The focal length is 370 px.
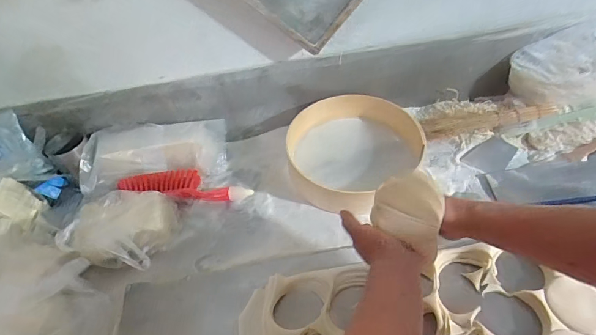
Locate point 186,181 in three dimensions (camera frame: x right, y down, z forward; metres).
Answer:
(-0.276, 0.036, 0.906)

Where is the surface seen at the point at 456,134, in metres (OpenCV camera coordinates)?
(0.392, -0.081, 0.909)

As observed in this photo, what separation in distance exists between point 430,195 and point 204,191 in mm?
569

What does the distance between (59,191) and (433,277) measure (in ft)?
2.810

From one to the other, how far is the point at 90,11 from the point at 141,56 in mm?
130

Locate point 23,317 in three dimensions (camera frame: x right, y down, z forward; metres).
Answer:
(-0.432, 0.237, 0.578)

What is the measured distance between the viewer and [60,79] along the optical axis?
2.725 feet

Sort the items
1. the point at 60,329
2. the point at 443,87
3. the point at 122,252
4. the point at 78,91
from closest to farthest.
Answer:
1. the point at 60,329
2. the point at 122,252
3. the point at 78,91
4. the point at 443,87

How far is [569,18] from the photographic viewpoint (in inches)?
34.85

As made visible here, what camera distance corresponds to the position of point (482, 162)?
2.800 feet

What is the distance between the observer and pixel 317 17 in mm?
745

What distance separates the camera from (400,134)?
0.944 meters

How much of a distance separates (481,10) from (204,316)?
0.868m

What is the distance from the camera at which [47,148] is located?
0.878m

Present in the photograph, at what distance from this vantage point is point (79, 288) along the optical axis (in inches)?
25.88

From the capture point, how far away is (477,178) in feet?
2.679

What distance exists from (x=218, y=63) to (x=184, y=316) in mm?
551

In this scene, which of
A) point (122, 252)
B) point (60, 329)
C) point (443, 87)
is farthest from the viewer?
point (443, 87)

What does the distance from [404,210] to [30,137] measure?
2.848ft

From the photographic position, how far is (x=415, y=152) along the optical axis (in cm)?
91.7

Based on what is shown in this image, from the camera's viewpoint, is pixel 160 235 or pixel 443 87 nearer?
pixel 160 235

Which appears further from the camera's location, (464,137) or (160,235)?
(464,137)
